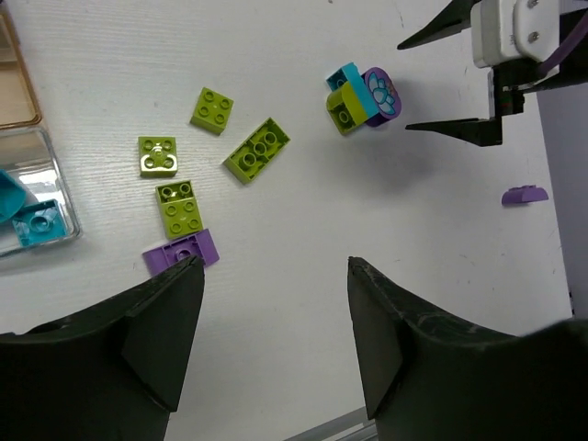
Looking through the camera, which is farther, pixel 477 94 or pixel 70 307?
pixel 477 94

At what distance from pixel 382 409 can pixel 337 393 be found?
33.6 cm

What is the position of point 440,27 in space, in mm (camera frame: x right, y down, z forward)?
(141, -181, 327)

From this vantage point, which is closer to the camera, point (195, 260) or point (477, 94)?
point (195, 260)

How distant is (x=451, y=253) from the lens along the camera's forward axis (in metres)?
0.49

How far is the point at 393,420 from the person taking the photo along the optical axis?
0.278 feet

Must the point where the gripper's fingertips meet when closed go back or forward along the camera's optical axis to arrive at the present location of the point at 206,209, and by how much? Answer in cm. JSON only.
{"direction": "forward", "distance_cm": 20.3}

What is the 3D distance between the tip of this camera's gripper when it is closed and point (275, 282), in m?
0.23

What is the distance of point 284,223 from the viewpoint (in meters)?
0.39

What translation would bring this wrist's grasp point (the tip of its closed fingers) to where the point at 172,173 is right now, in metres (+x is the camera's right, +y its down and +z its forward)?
(-0.100, -0.063, 0.182)

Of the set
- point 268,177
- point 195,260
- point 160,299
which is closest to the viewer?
point 160,299

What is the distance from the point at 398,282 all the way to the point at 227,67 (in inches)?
12.45

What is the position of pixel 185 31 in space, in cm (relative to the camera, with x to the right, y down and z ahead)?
(-10.2, -19.2, 35.7)

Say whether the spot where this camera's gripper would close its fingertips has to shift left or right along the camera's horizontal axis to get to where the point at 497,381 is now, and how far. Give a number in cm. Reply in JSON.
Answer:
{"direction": "right", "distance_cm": 3.4}

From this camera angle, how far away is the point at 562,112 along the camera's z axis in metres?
0.61

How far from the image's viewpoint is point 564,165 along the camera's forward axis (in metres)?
0.62

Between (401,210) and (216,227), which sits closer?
(216,227)

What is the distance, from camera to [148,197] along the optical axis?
1.087 ft

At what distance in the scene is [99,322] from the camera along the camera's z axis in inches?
3.09

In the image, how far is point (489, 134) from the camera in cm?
29.8

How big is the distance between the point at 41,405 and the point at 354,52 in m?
0.47

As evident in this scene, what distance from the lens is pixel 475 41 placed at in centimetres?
24.2

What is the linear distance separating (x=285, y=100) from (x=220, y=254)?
0.18 meters

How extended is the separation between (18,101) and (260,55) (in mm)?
230

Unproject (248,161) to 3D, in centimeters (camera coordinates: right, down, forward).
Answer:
(-3.9, -6.4, 36.8)

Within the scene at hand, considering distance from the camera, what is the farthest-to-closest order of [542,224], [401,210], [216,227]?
1. [542,224]
2. [401,210]
3. [216,227]
